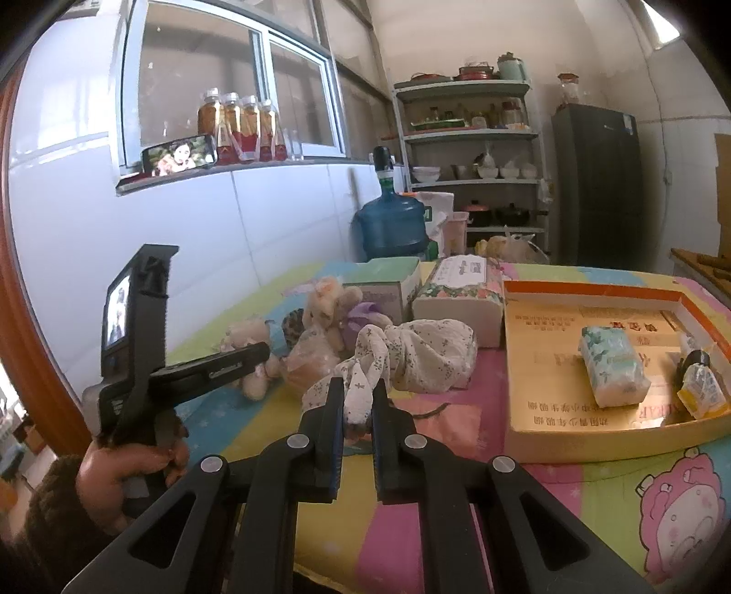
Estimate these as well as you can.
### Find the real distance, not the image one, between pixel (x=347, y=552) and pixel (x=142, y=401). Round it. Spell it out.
fourteen centimetres

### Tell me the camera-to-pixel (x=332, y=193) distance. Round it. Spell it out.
eighty-eight centimetres

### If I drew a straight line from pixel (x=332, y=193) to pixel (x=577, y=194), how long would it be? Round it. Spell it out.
one hundred fifty-four centimetres

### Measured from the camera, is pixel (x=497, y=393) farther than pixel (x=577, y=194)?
no

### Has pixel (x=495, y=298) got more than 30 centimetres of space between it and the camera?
no

